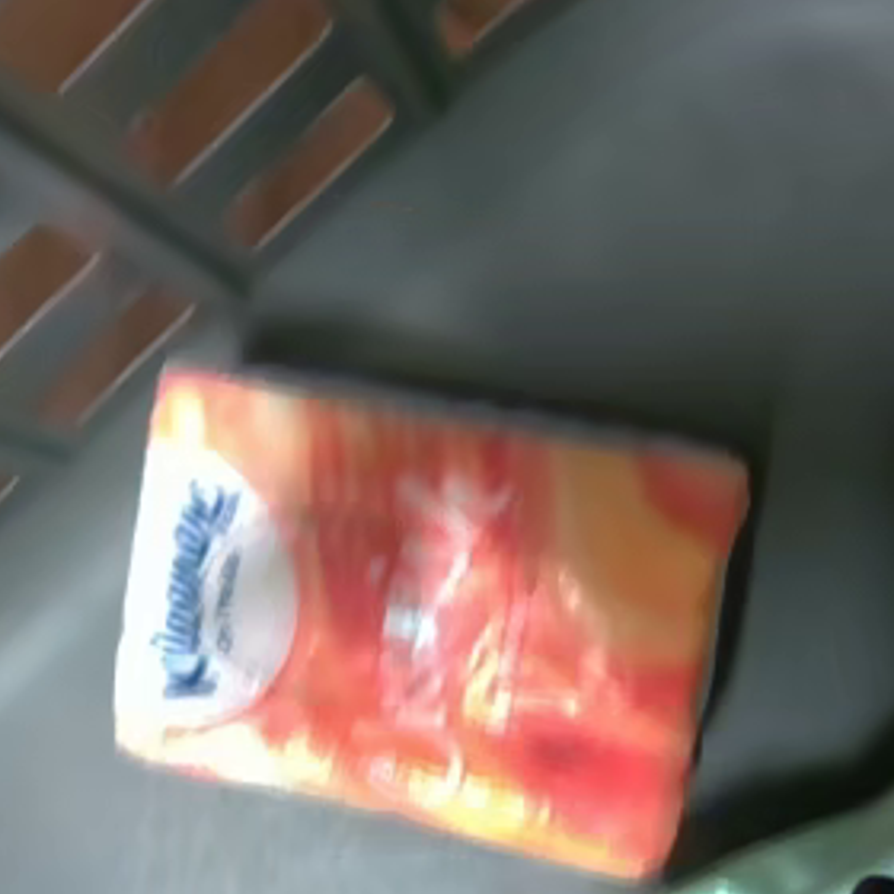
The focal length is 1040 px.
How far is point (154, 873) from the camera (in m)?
0.166
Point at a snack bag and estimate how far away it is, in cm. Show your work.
Position in the image: (429, 582)
Edges: (132, 549), (703, 672)
Span in pixels = sqrt((703 - 132)^2 + (672 - 549)^2) = 584 px
True span: about 7.2 cm
Distance = focal length * true span / span in pixels = 1040 * 7.2 / 584 = 12.8 cm
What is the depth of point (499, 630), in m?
0.123
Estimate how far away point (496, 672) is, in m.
0.124
